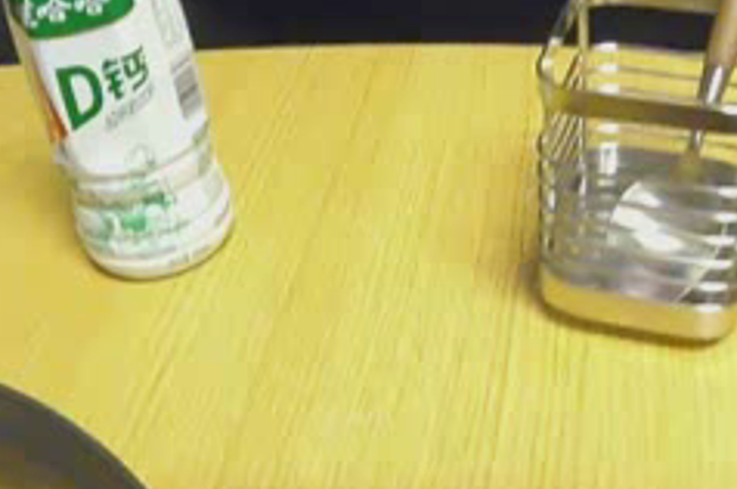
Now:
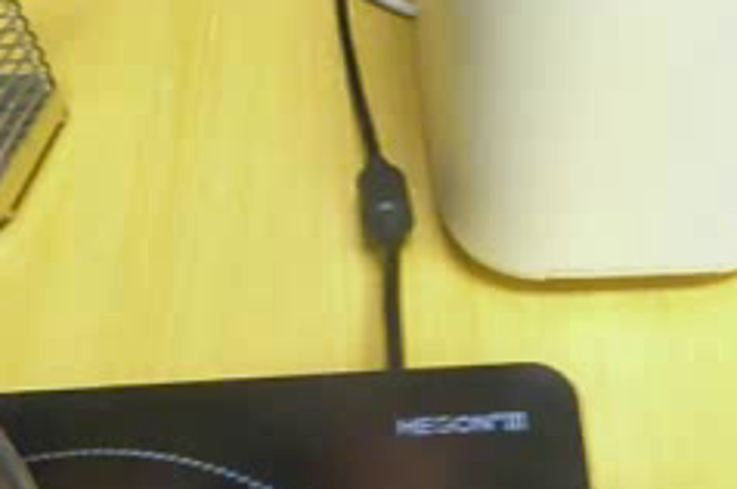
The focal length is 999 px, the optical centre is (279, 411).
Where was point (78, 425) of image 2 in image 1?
out of view
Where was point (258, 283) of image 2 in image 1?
out of view
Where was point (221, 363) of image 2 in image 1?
out of view
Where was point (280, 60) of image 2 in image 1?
out of view
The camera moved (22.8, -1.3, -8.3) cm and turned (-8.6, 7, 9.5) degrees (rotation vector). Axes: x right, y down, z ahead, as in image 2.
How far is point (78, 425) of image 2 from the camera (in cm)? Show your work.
In image 1: out of view, so can't triangulate
Depth ≈ 29.2 cm
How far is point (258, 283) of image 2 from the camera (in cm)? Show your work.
In image 1: out of view, so can't triangulate
Depth ≈ 37.3 cm
